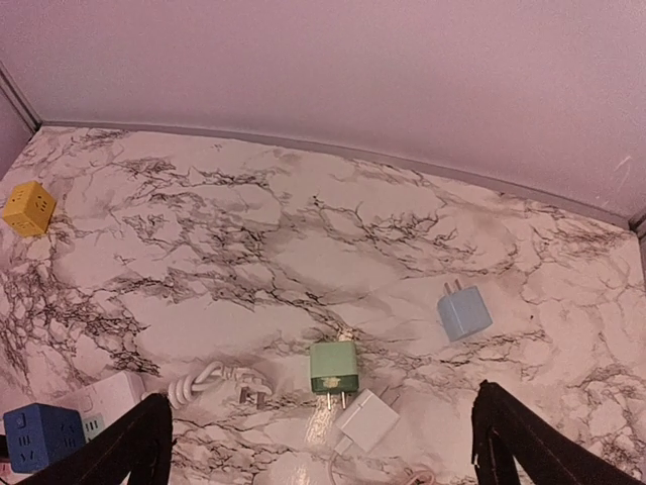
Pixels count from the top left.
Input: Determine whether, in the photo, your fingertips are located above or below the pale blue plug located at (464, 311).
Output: Below
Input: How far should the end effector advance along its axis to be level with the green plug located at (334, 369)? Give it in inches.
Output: 5.8 in
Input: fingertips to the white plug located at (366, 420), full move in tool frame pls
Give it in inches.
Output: Right 1.7 in / down 6.4 in / forward 4.3 in
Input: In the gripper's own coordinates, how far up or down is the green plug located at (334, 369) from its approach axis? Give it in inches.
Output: Down 5.4 in
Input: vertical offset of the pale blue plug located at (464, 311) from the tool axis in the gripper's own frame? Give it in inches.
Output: Down 4.1 in
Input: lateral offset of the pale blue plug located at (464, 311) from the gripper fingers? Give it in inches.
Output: Right 5.5 in
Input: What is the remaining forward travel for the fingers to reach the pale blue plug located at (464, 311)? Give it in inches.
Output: 7.1 in
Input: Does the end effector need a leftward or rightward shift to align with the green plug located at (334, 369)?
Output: Right
